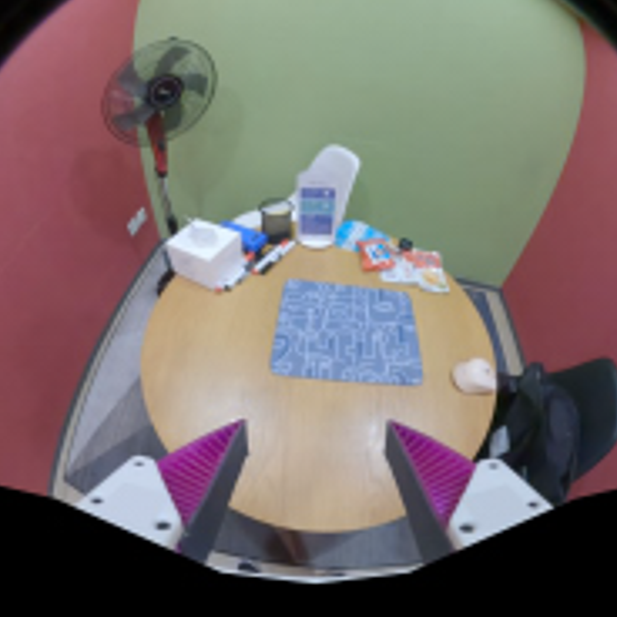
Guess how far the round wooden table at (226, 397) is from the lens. 0.491 m.
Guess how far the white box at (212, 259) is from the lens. 0.600 m.
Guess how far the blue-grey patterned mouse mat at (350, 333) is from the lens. 0.600 m.
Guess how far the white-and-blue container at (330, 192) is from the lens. 0.677 m.
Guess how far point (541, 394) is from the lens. 0.532 m.
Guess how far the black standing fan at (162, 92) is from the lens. 0.672 m.
